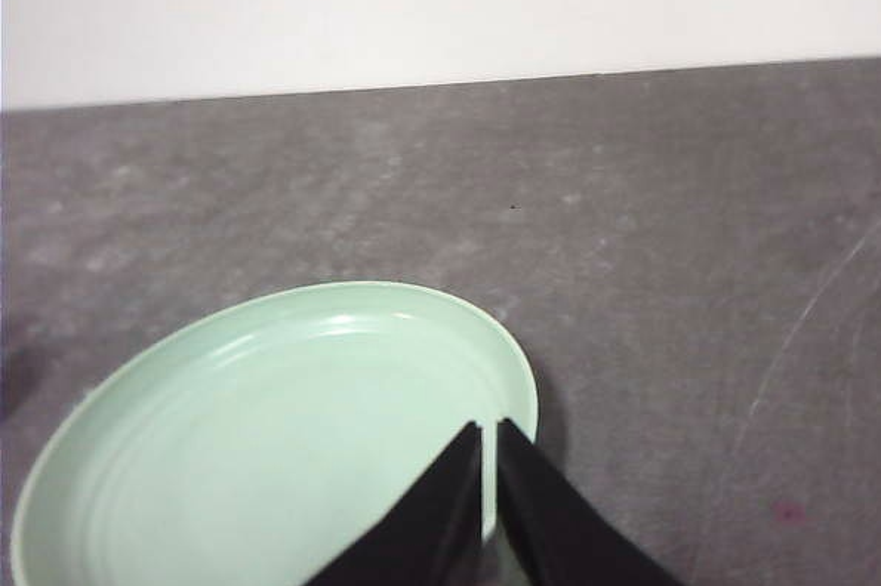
Prompt: To line the hand up with the plate at x=267, y=462, how far left or right, and how far up or down?
Response: Left 9.3 cm; down 10.1 cm.

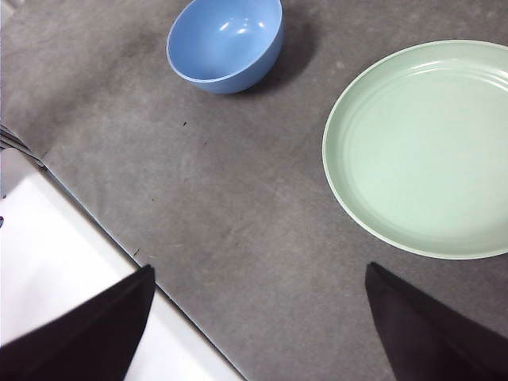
Prompt: To line the hand up with the bowl at x=225, y=40, how far left or right, and how far up or down?
Response: Left 4.3 cm; up 8.3 cm.

